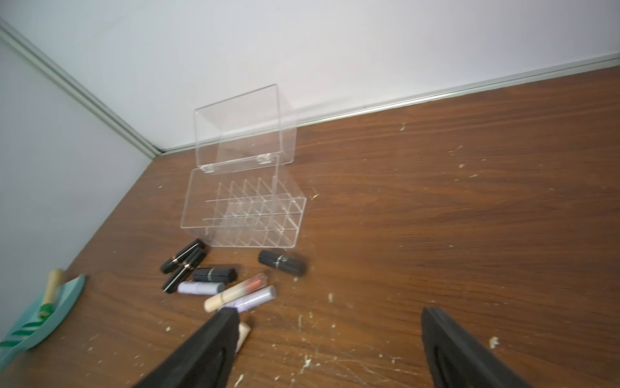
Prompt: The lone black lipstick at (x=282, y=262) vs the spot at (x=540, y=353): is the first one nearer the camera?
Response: no

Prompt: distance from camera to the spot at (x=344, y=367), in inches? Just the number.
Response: 9.2

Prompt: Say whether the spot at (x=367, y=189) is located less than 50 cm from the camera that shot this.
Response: yes

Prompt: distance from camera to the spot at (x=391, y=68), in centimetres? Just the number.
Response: 41.2

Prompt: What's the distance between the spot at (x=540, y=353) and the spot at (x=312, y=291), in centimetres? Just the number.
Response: 22.7

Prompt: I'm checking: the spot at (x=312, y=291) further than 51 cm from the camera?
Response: no

